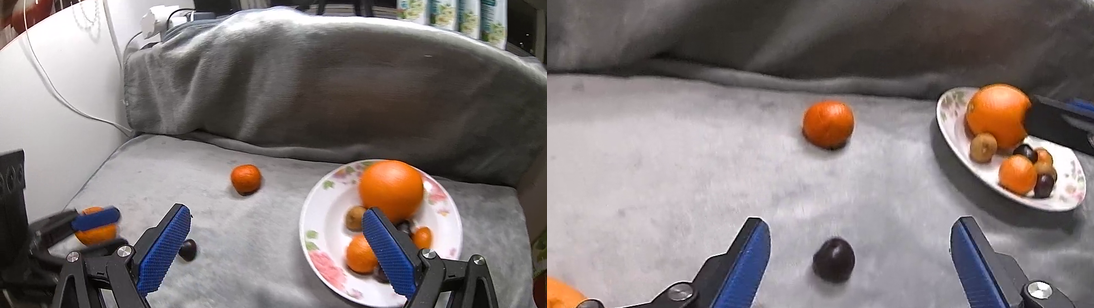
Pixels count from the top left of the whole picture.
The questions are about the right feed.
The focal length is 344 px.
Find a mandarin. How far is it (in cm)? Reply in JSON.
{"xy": [827, 124], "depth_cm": 26.2}
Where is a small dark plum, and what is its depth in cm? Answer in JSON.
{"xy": [833, 259], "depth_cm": 18.3}
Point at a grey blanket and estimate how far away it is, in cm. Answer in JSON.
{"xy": [645, 165], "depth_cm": 20.3}
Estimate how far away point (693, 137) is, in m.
0.24
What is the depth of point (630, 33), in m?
0.23
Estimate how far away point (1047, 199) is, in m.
0.28
